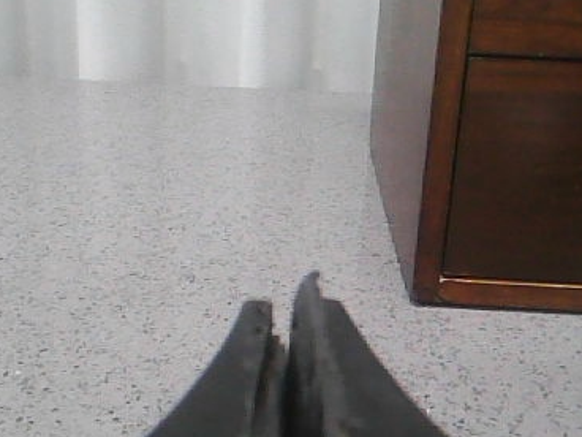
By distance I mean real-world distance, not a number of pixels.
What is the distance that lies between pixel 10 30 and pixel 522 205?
57.7 cm

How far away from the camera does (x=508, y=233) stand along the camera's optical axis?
0.345 meters

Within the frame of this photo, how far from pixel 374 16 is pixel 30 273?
46.9 cm

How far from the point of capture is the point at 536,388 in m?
0.302

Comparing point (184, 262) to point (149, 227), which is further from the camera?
point (149, 227)

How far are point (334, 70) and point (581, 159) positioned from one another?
0.454m

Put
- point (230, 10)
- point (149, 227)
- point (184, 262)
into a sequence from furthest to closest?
point (230, 10)
point (149, 227)
point (184, 262)

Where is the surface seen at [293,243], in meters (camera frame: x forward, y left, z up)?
(0.422, -0.001, -0.013)

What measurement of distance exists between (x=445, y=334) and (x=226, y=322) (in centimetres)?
9.4

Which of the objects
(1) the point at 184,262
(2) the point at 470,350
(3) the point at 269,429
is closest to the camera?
(3) the point at 269,429

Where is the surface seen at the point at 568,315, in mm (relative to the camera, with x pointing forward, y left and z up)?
(356, -126, -44)

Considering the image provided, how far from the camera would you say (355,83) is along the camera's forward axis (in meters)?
0.767

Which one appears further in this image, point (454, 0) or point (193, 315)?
point (193, 315)

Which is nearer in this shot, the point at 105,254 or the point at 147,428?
the point at 147,428

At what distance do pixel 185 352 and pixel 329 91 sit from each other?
0.495 meters

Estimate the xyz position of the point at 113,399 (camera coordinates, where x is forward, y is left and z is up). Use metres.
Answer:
(0.285, 0.064, -0.065)

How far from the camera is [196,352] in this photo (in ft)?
1.038

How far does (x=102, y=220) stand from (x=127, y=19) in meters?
0.358

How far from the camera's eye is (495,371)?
0.313 m

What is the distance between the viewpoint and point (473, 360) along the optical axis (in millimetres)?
320

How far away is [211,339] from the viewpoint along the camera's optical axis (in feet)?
1.068

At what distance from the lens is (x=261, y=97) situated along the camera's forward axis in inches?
29.30

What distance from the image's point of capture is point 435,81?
1.062ft
